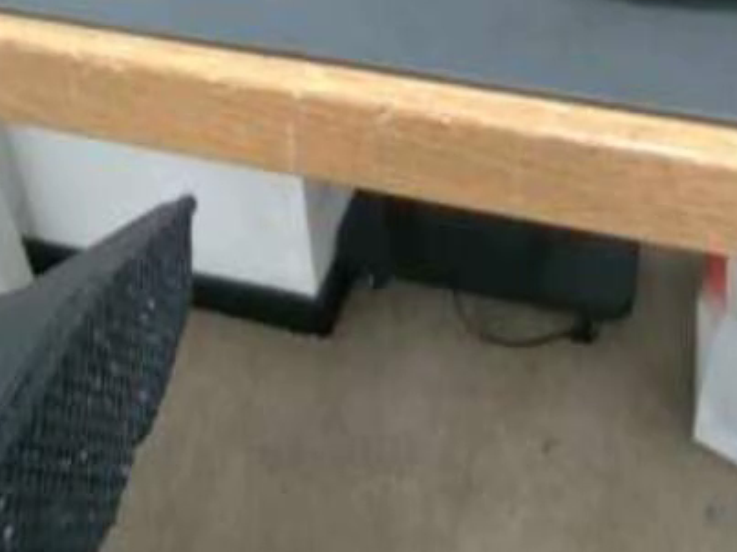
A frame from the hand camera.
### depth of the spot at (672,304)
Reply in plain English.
The z-distance from the camera to the spot at (672,304) is 1320mm.

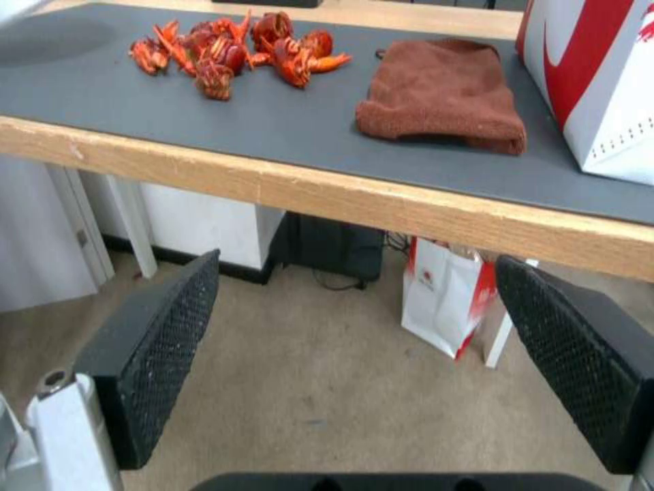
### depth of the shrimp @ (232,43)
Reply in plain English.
The z-distance from the camera to the shrimp @ (232,43) is 360mm.

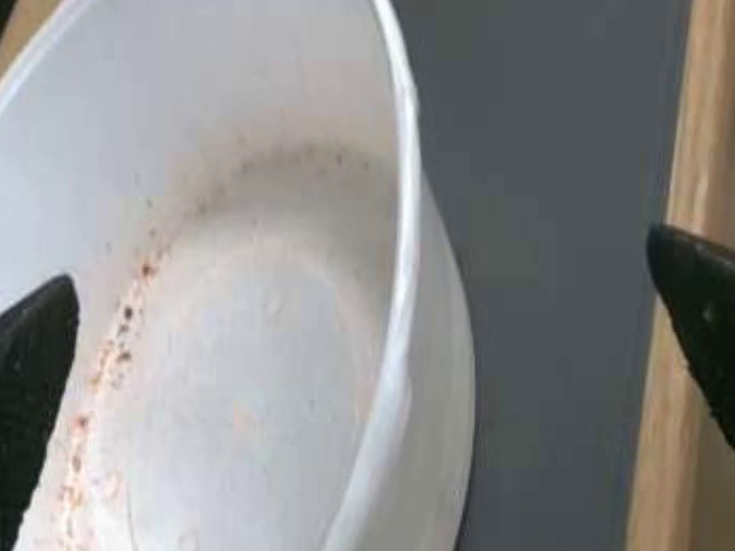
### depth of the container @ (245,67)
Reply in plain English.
The z-distance from the camera to the container @ (245,67) is 266mm.

